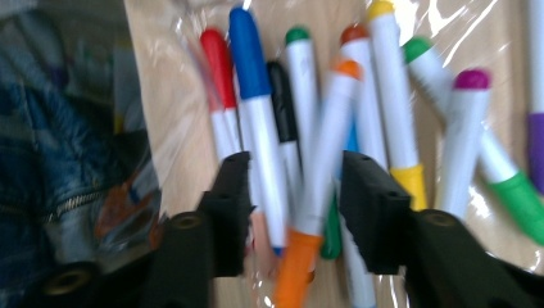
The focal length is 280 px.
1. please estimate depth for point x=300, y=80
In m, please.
Approximately 0.150 m.
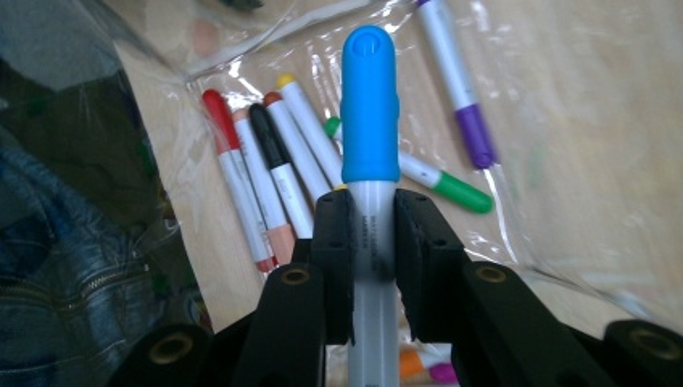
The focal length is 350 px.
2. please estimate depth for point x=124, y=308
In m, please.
Approximately 0.289 m.
